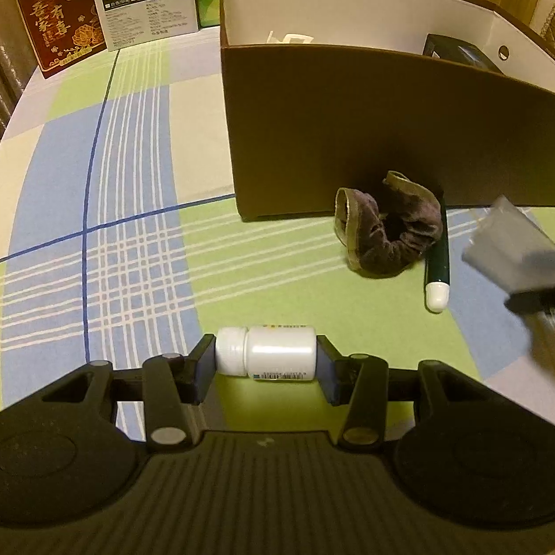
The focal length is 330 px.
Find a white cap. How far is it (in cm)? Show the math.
Position in the image: (231, 336)
Opposite edges: (230, 375), (231, 326)
Apparent size = sqrt((231 - 230)^2 + (375 - 326)^2) = 49 px
Actual size ≈ 2.2 cm
Distance = focal length * actual size / apparent size = 330 * 2.2 / 49 = 14.8 cm
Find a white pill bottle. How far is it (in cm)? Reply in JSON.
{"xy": [260, 352], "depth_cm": 13.9}
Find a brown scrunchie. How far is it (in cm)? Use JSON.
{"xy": [383, 241], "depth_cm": 18.2}
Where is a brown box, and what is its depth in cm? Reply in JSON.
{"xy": [50, 24], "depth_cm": 27.0}
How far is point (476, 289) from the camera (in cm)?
19.2
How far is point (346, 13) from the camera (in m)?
0.285
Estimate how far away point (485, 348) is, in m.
0.172
